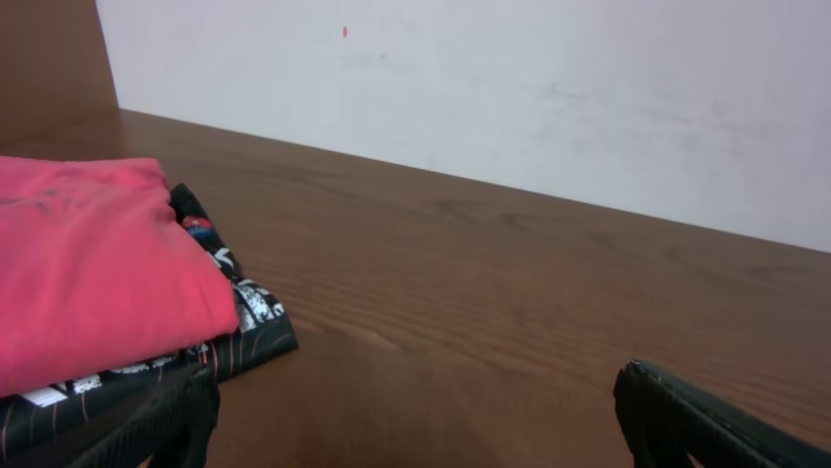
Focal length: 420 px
[INFO] fingers to the coral-red cloth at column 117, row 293 forward along the gripper's axis (m): 0.13
[INFO] the coral-red cloth left/right from fingers (m): 0.17 to the left
